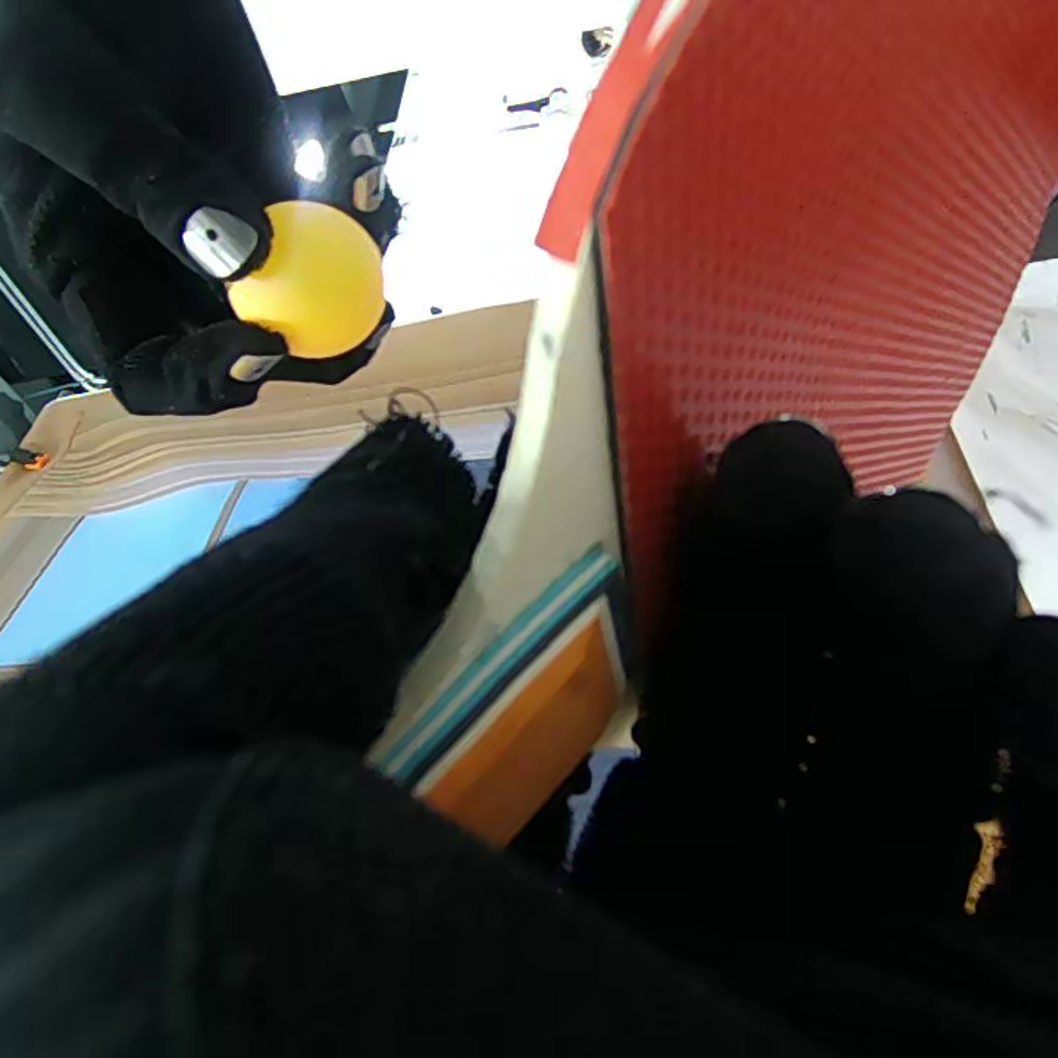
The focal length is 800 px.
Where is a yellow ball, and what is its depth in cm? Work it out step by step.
Position in the image: (307, 296)
Edges: (285, 340), (347, 215)
Apparent span = √((347 − 285)² + (340 − 215)²) = 140 px
Physical span ≈ 3.6 cm
Depth = focal length × physical span / apparent span = 800 × 3.6 / 140 = 20.6 cm
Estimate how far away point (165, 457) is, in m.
0.948
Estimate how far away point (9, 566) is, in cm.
83.8
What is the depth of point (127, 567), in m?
0.809
